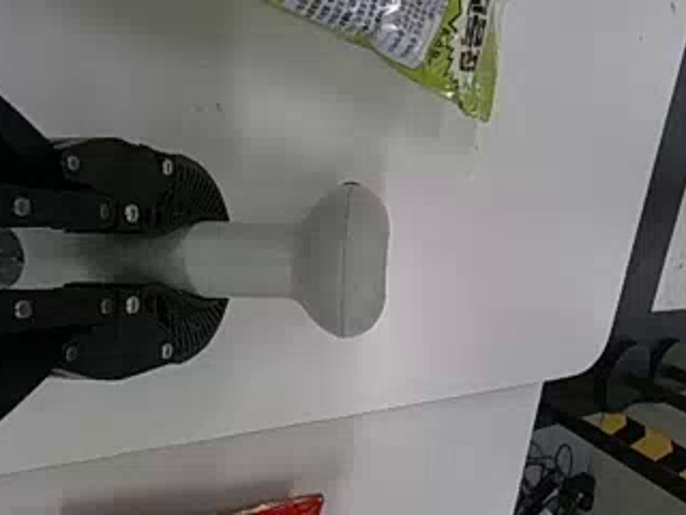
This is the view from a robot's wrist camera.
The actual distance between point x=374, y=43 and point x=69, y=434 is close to 0.23 m.
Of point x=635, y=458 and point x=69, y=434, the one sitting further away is point x=635, y=458.
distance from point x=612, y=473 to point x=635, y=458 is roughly 0.97 m
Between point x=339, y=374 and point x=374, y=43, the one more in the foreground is point x=374, y=43.
